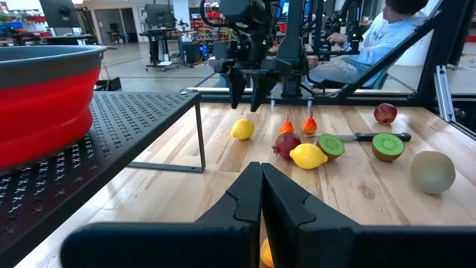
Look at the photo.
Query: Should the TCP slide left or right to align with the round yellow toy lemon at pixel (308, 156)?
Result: right
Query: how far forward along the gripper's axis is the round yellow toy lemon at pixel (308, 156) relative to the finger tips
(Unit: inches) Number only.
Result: 10.6
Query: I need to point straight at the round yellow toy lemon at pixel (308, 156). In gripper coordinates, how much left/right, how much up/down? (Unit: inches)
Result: right by 4.1; down by 4.4
